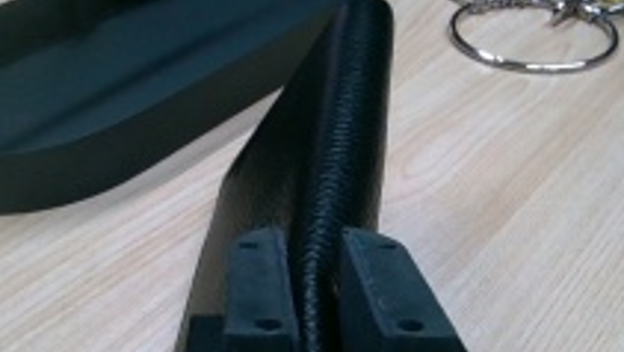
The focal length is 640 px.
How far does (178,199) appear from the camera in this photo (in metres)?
0.27

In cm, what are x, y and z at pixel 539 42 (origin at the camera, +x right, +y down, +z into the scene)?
(12.2, -7.1, 37.2)

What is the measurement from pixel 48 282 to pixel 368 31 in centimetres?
14.6

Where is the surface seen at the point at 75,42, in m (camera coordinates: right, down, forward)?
(-0.144, -0.081, 0.385)

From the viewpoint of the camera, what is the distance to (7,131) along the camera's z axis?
0.31 metres

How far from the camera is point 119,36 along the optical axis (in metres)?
0.39

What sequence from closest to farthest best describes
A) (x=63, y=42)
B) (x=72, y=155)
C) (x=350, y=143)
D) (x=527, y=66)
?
(x=350, y=143)
(x=72, y=155)
(x=527, y=66)
(x=63, y=42)

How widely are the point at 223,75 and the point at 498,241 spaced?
0.14 metres

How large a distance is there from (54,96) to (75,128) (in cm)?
3.7

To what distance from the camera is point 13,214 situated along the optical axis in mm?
260

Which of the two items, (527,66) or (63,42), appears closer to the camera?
(527,66)

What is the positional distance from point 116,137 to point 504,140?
0.559ft

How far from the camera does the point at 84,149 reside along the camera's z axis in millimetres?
256

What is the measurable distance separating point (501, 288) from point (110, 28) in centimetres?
28.9

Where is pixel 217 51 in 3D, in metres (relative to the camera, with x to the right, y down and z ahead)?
(-0.055, -0.071, 0.375)

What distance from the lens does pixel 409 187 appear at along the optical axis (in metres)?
0.27

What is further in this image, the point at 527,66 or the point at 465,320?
the point at 527,66

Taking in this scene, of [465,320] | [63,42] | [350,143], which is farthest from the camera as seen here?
[63,42]

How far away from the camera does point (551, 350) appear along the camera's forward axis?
206 millimetres

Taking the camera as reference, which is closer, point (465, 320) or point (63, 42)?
point (465, 320)

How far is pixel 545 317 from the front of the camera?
0.22 metres

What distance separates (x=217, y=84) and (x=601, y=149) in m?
0.17

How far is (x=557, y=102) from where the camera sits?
32.4 centimetres
